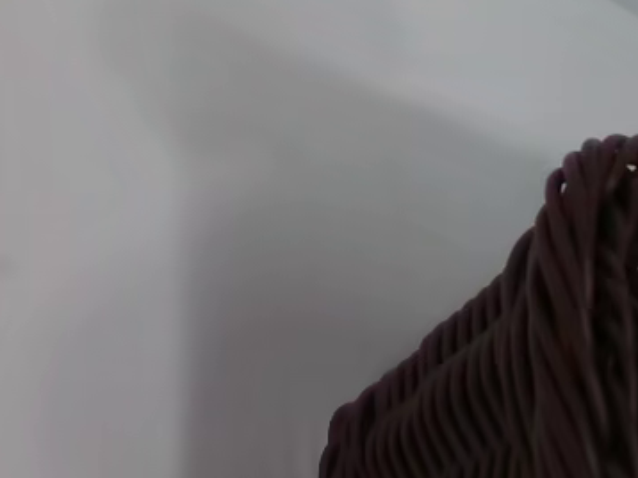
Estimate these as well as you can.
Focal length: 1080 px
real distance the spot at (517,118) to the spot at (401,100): 7cm
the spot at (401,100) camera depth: 45cm
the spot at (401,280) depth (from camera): 41cm
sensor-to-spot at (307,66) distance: 42cm
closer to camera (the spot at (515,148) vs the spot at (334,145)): the spot at (334,145)
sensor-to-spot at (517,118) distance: 50cm
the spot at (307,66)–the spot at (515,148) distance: 12cm
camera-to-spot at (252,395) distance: 35cm
